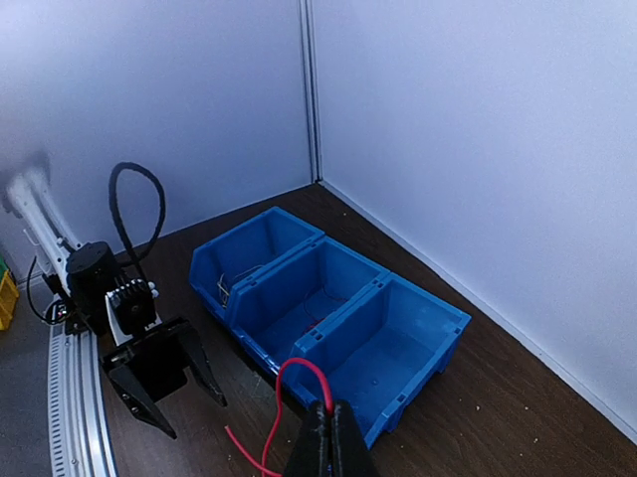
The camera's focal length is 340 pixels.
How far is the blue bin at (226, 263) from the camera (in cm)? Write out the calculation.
Physical span ~ 24.0 cm
Edge pixels: (200, 295), (291, 215)
Span in pixels = sqrt((291 - 200)**2 + (295 - 215)**2) = 121 px
Depth = focal length * physical span / span in pixels = 340 * 24.0 / 121 = 67.4 cm
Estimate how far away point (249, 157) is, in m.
0.948
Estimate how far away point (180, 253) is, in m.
0.791
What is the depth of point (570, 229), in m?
0.418
